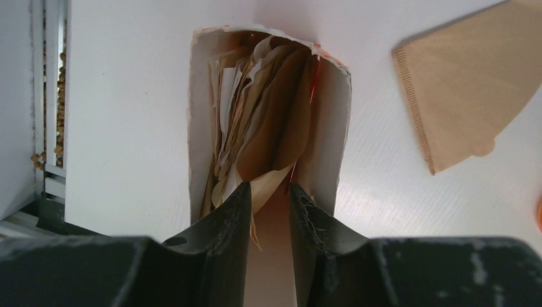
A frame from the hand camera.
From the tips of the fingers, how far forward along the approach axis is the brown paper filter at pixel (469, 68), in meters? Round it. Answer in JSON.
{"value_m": 0.10}
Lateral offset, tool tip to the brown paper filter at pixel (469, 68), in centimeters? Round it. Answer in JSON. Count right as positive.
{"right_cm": 15}
